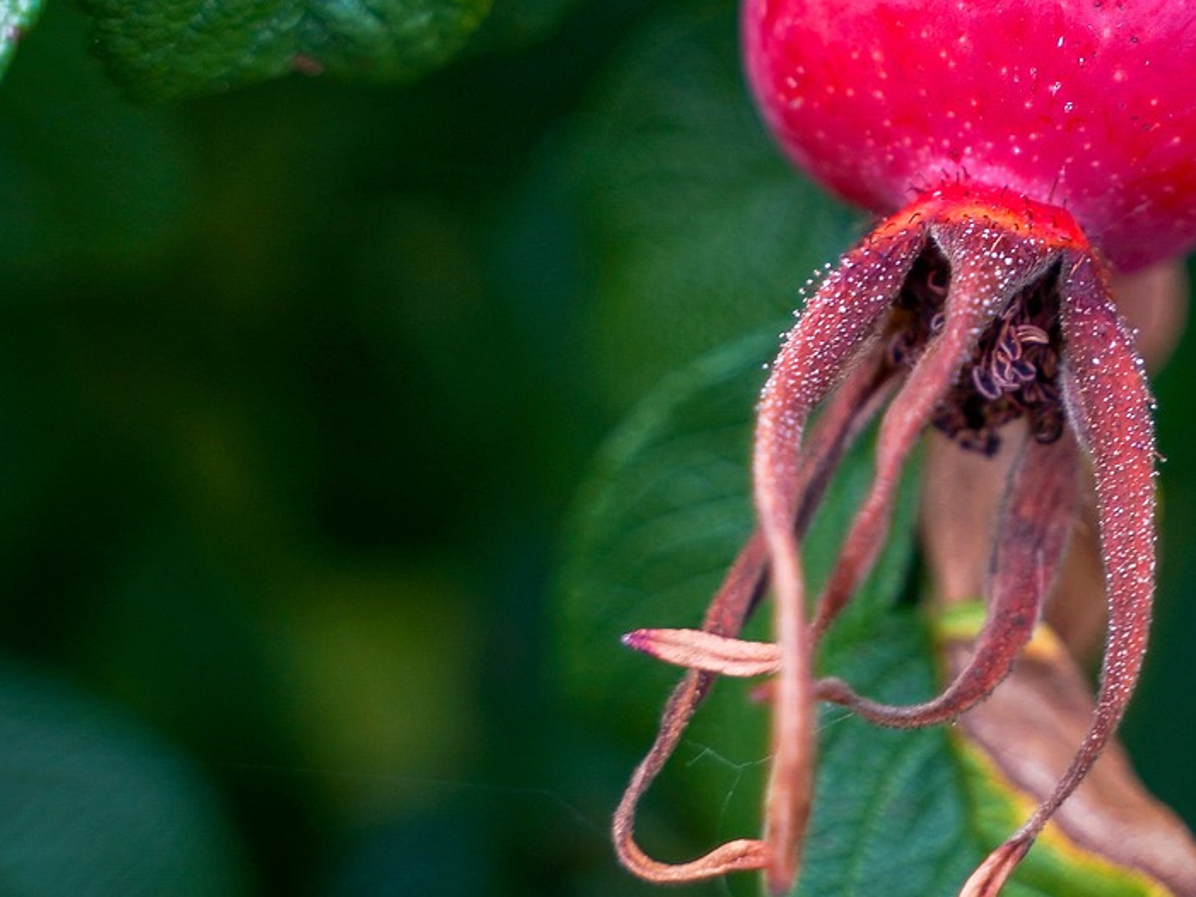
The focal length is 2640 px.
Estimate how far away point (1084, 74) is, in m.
0.105
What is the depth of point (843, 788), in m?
0.120
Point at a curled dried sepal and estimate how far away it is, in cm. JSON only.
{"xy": [990, 388], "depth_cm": 11.0}
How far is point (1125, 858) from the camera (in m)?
0.116
